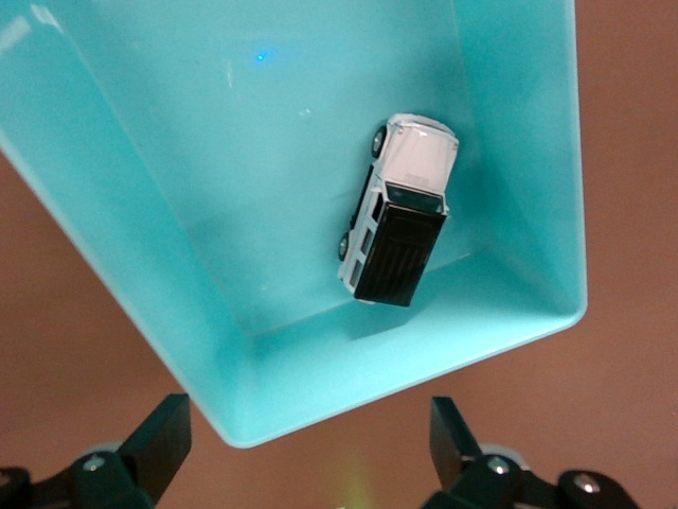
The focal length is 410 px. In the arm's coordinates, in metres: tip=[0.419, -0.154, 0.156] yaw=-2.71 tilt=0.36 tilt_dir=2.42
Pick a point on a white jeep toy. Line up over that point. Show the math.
White jeep toy: at (387, 244)
Going straight down, the gripper lands at: (291, 243)
Offset right in the image ≈ 0.060 m
Offset up in the image ≈ 0.015 m
Image right, in the arm's axes = (cos(yaw), sin(yaw)) = (cos(-2.71), sin(-2.71)) = (-0.908, -0.418)
Image up, in the arm's axes = (-sin(yaw), cos(yaw)) = (0.418, -0.908)
Move = offset right · image right + offset up · image up = 0.060 · (-0.908, -0.418) + 0.015 · (0.418, -0.908) = (-0.048, -0.039) m
Target = tip + move = (0.419, -0.154) + (-0.048, -0.039) = (0.371, -0.193) m
Length of the move = √((-0.048)² + (-0.039)²) = 0.062 m
Lined up before the move (within 0.02 m)? 0.062 ≥ 0.02, so no
